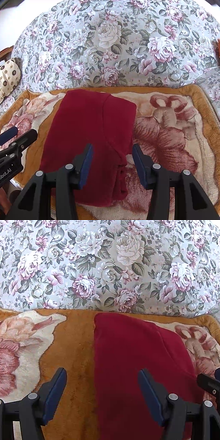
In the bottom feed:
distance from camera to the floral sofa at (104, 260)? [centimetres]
41.3

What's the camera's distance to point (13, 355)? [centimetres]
25.9

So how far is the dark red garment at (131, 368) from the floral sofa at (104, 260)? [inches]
15.0

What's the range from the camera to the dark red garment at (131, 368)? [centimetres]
18.6

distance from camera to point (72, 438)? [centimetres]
14.7

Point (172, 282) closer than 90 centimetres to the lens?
Yes.

